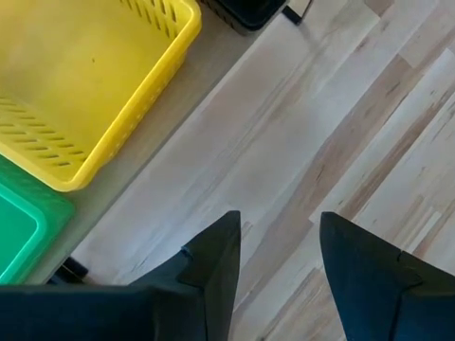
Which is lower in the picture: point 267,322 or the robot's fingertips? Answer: point 267,322
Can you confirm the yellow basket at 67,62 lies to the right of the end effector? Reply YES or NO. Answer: NO
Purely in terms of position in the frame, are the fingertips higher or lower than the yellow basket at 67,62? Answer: lower
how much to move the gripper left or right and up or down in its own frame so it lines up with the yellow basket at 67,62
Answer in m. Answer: 0.143 metres to the left and 0.055 metres up
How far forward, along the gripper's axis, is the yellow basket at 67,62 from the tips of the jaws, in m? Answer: 0.127 metres
